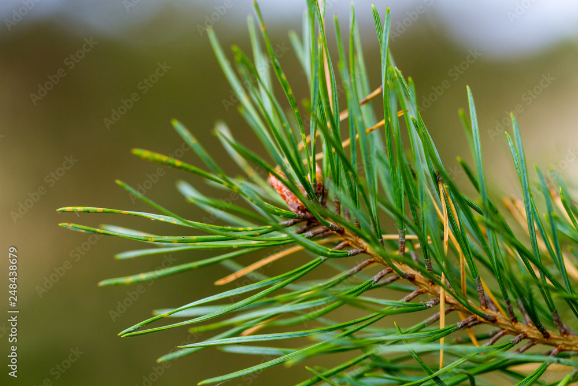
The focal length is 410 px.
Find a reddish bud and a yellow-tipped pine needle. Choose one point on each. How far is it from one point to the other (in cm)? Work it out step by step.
Reddish bud: at (287, 194), depth: about 9.8 cm
Yellow-tipped pine needle: at (443, 276), depth: about 9.1 cm
Offset across the image: about 3.9 cm
Depth offset = 9.8 - 9.1 = 0.7 cm
Distance = sqrt(offset across the image^2 + depth offset^2) = sqrt(3.9^2 + 0.7^2) = 4.0 cm
